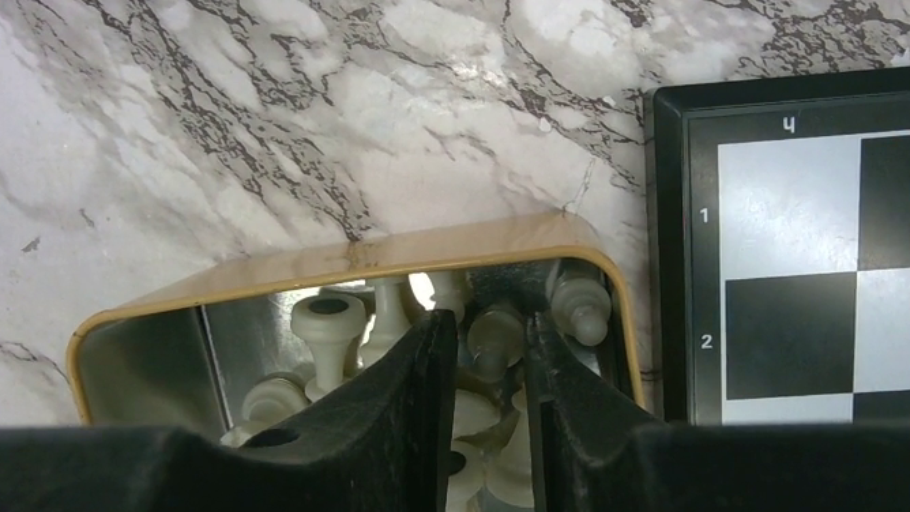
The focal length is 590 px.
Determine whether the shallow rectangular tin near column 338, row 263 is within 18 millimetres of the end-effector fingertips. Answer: no
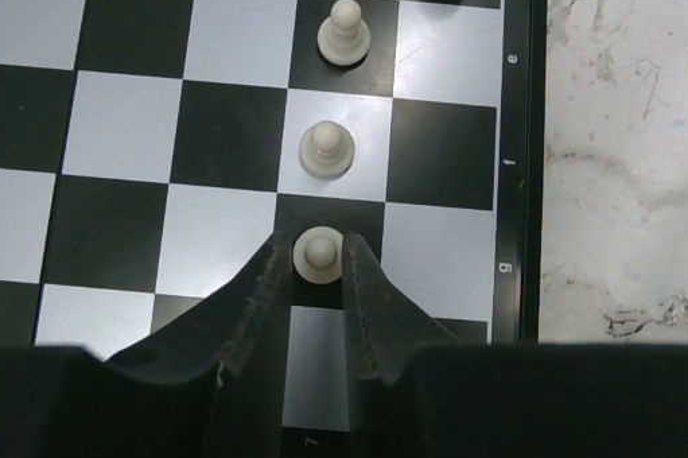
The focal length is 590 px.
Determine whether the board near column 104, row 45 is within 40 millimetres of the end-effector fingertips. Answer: no
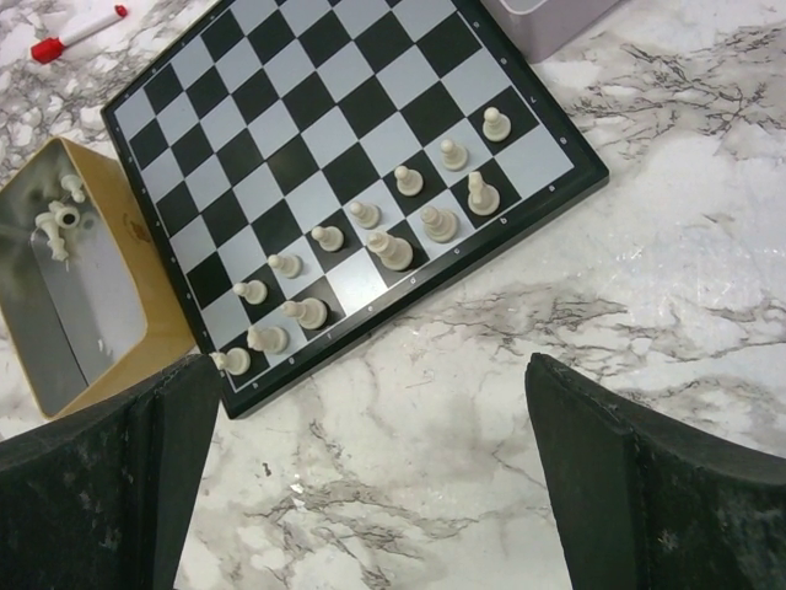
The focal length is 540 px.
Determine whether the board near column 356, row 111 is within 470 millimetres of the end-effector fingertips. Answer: yes
